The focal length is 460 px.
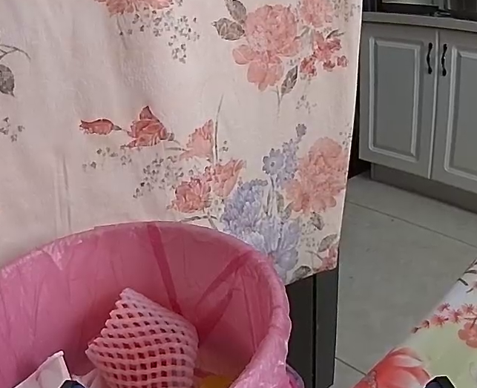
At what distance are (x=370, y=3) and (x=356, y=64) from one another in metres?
1.729

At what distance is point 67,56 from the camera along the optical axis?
1.330ft

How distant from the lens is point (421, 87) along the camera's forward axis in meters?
1.737

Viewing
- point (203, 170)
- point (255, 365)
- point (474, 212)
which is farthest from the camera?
point (474, 212)

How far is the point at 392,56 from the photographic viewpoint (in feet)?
5.878

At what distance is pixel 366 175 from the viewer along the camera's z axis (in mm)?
2182

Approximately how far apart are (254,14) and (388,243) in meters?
1.260

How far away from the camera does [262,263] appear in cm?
29.9

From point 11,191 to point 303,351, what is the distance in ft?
2.082

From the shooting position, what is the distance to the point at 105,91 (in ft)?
1.439

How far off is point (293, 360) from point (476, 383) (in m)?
0.592

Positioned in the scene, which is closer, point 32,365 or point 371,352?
point 32,365

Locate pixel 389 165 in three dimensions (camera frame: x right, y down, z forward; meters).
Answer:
(0.677, -0.144, 1.997)

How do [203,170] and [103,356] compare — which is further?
[203,170]

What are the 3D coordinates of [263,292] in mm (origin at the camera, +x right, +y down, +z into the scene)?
(16, 64, 292)

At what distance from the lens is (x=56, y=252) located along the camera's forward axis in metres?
0.356

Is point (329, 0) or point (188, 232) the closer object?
point (188, 232)

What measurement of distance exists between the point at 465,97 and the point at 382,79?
1.278 ft

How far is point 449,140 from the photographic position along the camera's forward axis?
1.722 meters

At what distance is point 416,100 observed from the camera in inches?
70.10

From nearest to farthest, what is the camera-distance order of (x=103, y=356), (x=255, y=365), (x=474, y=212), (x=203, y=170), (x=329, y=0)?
(x=255, y=365) → (x=103, y=356) → (x=203, y=170) → (x=329, y=0) → (x=474, y=212)

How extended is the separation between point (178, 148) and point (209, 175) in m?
0.058

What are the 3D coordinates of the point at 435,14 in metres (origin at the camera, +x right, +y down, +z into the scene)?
(0.834, -0.813, 1.764)
